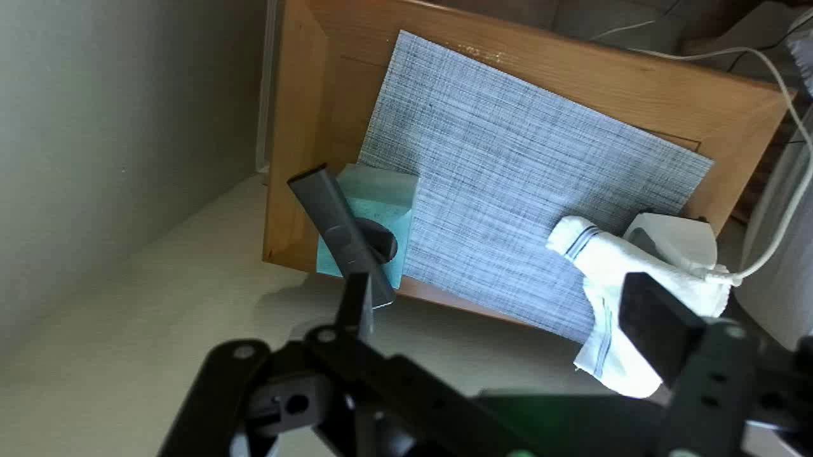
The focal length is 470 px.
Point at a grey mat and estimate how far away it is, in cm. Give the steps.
Pixel: (508, 158)
Edge pixels: (471, 301), (557, 96)
Span in the image = √((557 − 471)² + (301 − 96)²) = 222 px
Actual span ≈ 33.2 cm
Depth = focal length × actual span / span in the image = 470 × 33.2 / 222 = 70.3 cm
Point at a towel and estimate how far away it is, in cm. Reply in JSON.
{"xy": [613, 273], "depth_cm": 62.9}
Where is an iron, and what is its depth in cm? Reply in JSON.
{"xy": [676, 238], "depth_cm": 57.6}
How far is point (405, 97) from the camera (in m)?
0.631
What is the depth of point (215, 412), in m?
0.089
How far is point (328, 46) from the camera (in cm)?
61.8
